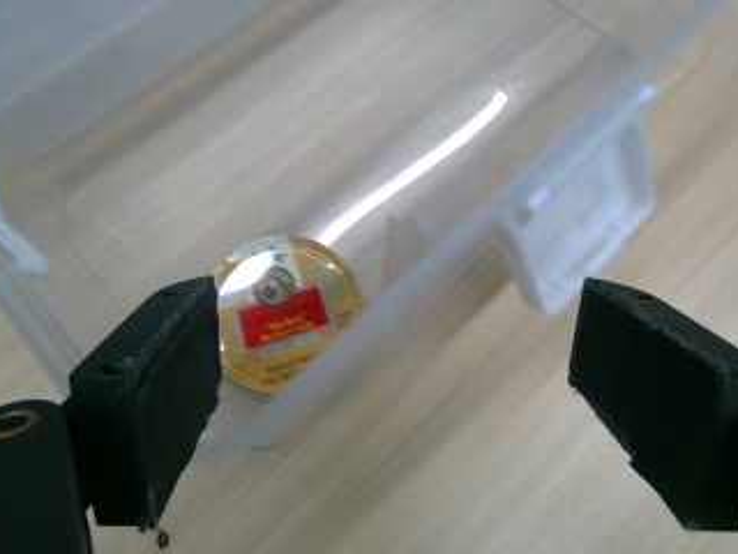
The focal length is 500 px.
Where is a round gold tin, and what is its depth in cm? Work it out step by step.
Position in the image: (289, 301)
Edges: (226, 260), (317, 351)
Size in the image = √((317 - 226)² + (351 - 260)²) = 129 px
True size ≈ 5.7 cm
Depth = focal length × true size / size in the image = 500 × 5.7 / 129 = 22.1 cm
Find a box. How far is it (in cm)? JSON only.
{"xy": [121, 135], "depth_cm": 27.7}
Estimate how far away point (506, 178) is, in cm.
26.3
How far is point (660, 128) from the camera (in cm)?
27.2
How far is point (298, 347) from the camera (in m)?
0.210
